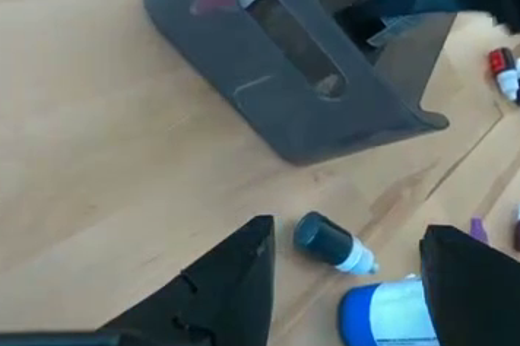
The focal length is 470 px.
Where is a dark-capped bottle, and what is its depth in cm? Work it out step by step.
Position in the image: (329, 241)
Edges: (325, 263), (346, 231)
Apparent size = √((346 - 325)² + (263 - 231)²) = 38 px
Real size ≈ 1.8 cm
Distance from the camera = focal length · real size / apparent size = 470 · 1.8 / 38 = 22.3 cm
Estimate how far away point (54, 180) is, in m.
0.168
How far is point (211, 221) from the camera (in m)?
0.205
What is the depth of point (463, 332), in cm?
8.5
